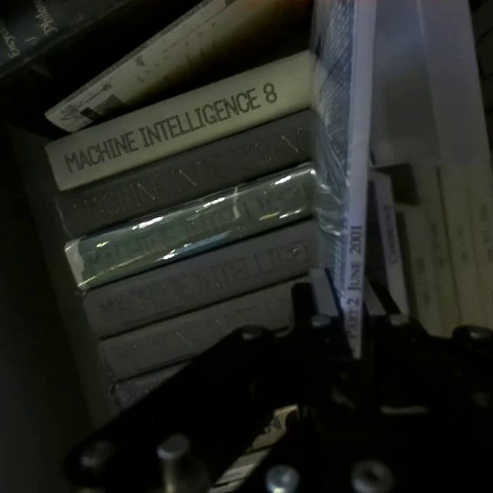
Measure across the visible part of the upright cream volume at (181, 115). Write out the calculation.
True span ~ 4.1 cm
Edges: (175, 97), (192, 147)
Span in pixels = sqrt((192 - 175)**2 + (147 - 97)**2) = 53 px
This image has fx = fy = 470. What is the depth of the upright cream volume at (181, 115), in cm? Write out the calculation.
Distance from the camera = focal length * true span / span in pixels = 470 * 4.1 / 53 = 36.4 cm
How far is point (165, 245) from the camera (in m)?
0.377
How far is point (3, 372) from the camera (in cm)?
42.5
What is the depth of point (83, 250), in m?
0.379
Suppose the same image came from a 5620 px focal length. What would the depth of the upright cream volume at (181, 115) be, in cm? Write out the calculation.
Distance from the camera = focal length * true span / span in pixels = 5620 * 4.1 / 53 = 434.8 cm
